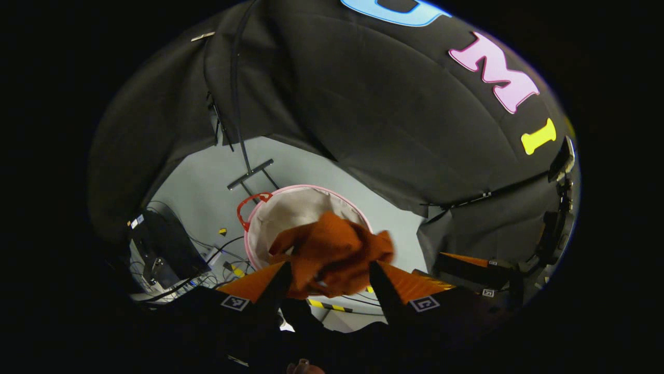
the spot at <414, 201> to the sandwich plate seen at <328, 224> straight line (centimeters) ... Not in view
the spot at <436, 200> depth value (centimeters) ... 79.0
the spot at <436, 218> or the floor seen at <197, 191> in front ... floor seen at <197, 191>
